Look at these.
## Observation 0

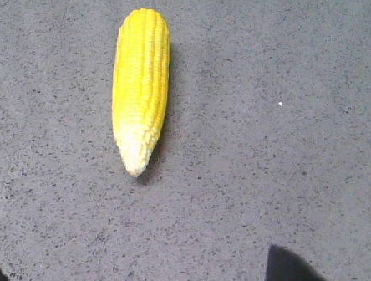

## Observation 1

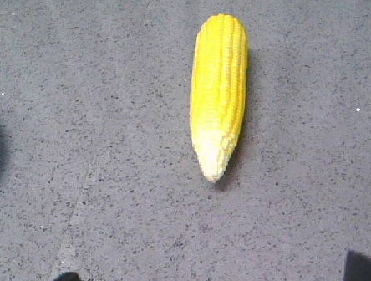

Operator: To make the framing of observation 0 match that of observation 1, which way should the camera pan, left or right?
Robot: left
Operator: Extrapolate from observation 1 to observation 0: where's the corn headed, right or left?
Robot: left
